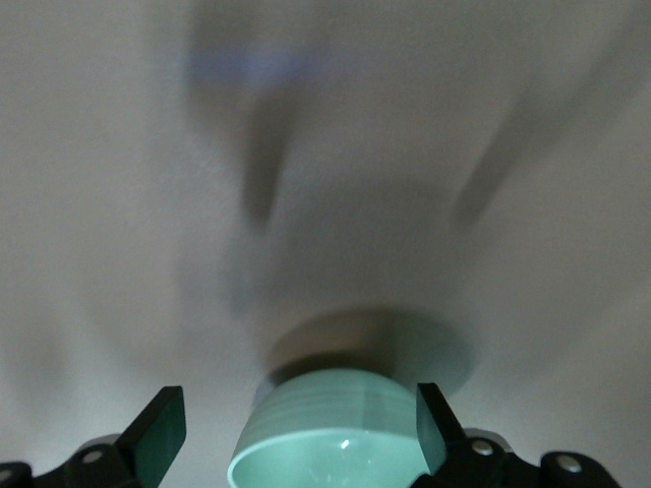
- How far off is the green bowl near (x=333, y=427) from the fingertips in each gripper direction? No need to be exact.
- 0.01 m to the right, 0.03 m down and 0.03 m forward, relative to the hand.
